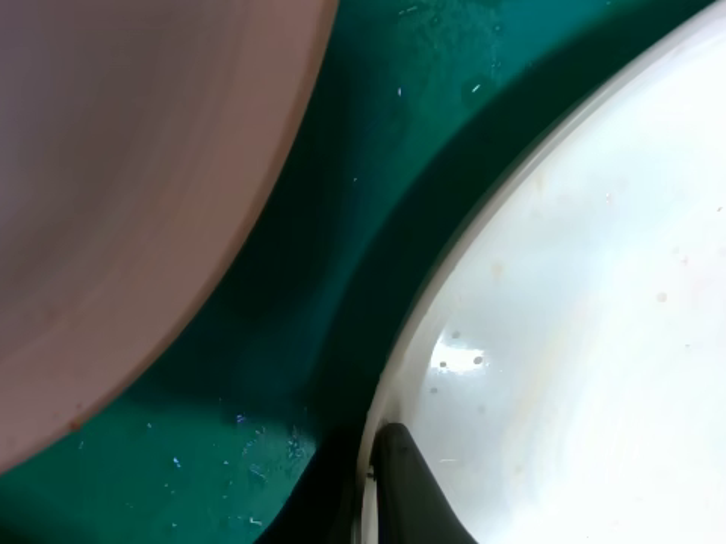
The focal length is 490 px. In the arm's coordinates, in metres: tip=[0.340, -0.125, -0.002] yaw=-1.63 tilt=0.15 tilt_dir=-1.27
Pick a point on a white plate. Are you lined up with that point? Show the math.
White plate: at (637, 272)
Spot straight below the gripper: (360, 432)
Gap right in the image ≈ 0.053 m
Gap up in the image ≈ 0.032 m
Image right, in the arm's axes = (cos(yaw), sin(yaw)) = (cos(-1.63), sin(-1.63)) = (-0.059, -0.998)
Image up, in the arm's axes = (-sin(yaw), cos(yaw)) = (0.998, -0.059)
Move = gap right × image right + gap up × image up = 0.053 × (-0.059, -0.998) + 0.032 × (0.998, -0.059) = (0.029, -0.055) m
Target = tip + move = (0.340, -0.125) + (0.029, -0.055) = (0.369, -0.180) m
Distance to move = √(0.029² + (-0.055)²) = 0.062 m
Lined up (within 0.02 m)? 0.062 ≥ 0.02, so no
